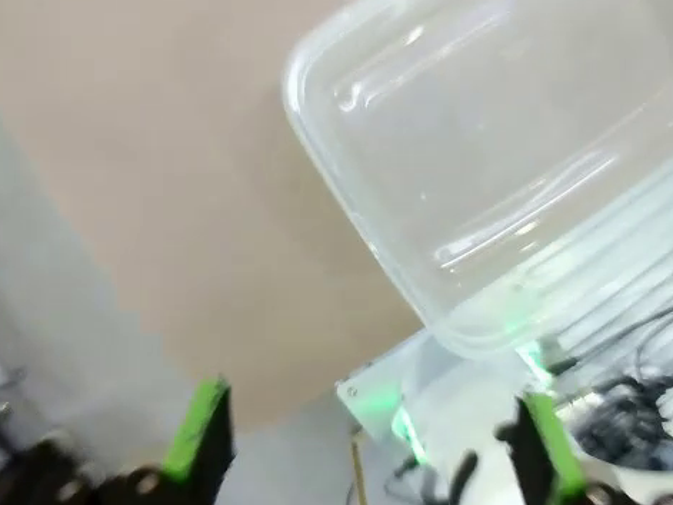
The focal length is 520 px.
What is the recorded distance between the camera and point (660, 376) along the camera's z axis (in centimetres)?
57.3

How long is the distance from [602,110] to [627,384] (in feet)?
1.231

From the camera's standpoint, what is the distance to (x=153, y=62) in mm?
329

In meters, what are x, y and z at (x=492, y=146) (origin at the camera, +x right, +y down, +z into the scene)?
(0.112, -0.077, 0.357)

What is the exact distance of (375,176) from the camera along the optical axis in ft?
1.173

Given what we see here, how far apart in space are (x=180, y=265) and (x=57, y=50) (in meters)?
0.186

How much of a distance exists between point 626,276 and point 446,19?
1.268ft

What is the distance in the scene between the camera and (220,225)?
0.360 m

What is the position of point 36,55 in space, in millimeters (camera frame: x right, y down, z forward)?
(-221, -147, 319)

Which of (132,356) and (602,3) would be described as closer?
(602,3)

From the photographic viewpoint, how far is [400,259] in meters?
0.374

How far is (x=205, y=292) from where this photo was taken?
37.1cm

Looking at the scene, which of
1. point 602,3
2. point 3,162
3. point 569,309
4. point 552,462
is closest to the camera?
point 552,462

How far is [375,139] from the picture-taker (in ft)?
1.152

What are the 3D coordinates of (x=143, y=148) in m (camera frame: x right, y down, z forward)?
(-0.135, -0.074, 0.343)

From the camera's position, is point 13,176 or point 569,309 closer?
point 569,309

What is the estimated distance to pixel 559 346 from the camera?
0.541m

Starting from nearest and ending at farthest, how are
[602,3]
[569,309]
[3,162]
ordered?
[602,3], [569,309], [3,162]

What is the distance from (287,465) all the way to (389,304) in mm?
1195

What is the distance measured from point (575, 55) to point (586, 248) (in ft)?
0.744

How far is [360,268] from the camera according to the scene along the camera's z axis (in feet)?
1.225

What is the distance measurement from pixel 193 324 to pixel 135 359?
3.423 ft

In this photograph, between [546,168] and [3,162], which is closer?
[546,168]
